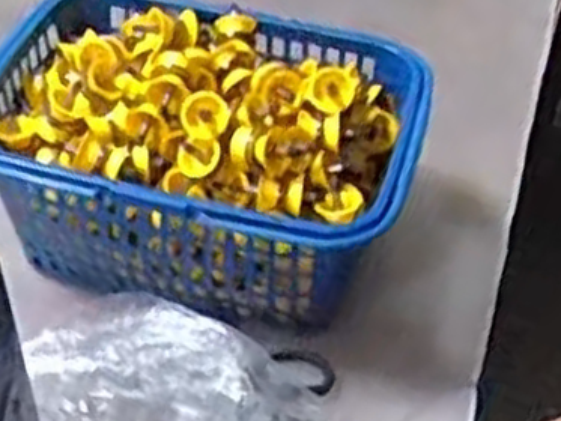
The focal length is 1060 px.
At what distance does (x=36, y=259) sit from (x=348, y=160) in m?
0.19

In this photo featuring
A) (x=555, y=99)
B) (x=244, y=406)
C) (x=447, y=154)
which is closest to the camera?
(x=244, y=406)

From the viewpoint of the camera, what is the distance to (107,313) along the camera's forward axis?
0.52 m

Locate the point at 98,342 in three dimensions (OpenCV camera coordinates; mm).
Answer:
(-88, 64, 511)

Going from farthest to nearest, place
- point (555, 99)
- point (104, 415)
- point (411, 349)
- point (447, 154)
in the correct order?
point (555, 99) → point (447, 154) → point (411, 349) → point (104, 415)

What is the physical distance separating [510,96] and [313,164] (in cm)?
31.4

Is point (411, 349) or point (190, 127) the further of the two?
point (411, 349)

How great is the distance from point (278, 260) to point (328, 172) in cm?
6.0

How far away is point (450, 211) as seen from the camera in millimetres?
711

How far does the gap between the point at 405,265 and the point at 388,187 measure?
0.503ft

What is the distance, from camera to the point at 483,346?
24.93 inches

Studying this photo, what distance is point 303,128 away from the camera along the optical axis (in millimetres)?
588

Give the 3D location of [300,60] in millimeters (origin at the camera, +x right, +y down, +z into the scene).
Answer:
(12, -92, 656)

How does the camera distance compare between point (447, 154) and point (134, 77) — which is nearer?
point (134, 77)

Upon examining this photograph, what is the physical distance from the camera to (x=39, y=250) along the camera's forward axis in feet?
2.03

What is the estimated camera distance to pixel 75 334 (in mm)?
513

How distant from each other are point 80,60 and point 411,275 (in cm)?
24.6

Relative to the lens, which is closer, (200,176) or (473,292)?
(200,176)

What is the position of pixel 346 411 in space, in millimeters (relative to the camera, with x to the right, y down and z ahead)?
(37, 113, 589)

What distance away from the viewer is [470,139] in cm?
73.3

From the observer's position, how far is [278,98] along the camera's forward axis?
59.1 cm

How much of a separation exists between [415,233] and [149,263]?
0.652 ft

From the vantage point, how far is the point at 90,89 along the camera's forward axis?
60.4 centimetres
